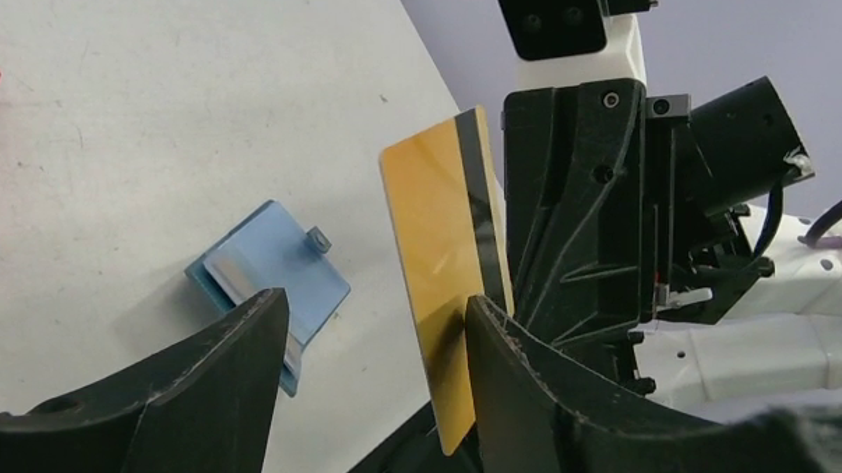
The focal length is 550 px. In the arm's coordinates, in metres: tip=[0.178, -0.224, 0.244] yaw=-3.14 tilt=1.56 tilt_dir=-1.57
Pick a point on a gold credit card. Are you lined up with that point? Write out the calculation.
Gold credit card: pixel (440, 183)
Going straight down, the gripper lands at: (373, 305)
Gap right in the picture ≈ -0.005 m (measured parallel to the ground, though from here the point appears right of the landing spot)
Gap up in the picture ≈ 0.022 m
Picture right, in the arm's axes = (cos(yaw), sin(yaw)) = (cos(-3.14), sin(-3.14)) = (-1.000, -0.002)
Picture up, in the arm's axes = (-sin(yaw), cos(yaw)) = (0.002, -1.000)
Move = gap right × picture right + gap up × picture up = -0.005 × (-1.000, -0.002) + 0.022 × (0.002, -1.000) = (0.005, -0.022) m
New position = tip + move = (0.178, -0.224) + (0.005, -0.022) = (0.183, -0.246) m
Length of the move = √(0.005² + (-0.022)²) = 0.023 m
Lined up (within 0.02 m)? 0.023 ≥ 0.02, so no
